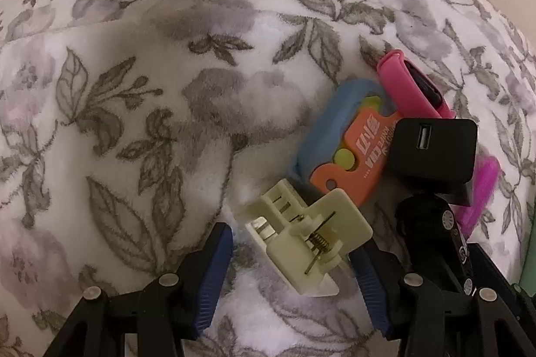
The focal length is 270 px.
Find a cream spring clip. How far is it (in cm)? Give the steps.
Position in the image: (306, 245)
Edges: (273, 265), (352, 201)
Apparent span = √((352 − 273)² + (265 − 201)²) = 102 px
Actual span ≈ 3.4 cm
Depth = focal length × actual span / apparent span = 270 × 3.4 / 102 = 9.0 cm
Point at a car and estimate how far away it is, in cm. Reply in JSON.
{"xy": [433, 231], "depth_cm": 11.3}
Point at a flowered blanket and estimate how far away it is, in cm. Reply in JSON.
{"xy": [115, 122], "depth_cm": 12.0}
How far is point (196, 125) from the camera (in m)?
0.130
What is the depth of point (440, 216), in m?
0.111
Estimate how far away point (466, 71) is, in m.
0.182
